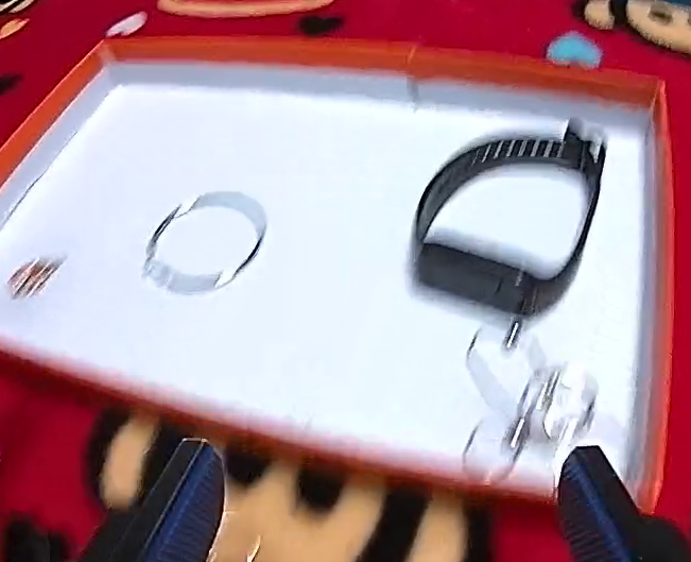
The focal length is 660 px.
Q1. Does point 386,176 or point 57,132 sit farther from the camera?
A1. Point 57,132

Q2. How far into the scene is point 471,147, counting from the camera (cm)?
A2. 25.4 centimeters

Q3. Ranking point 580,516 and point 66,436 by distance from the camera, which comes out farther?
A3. Point 66,436

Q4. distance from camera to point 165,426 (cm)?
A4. 21.4 centimeters

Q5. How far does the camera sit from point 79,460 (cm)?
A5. 21.0 centimeters

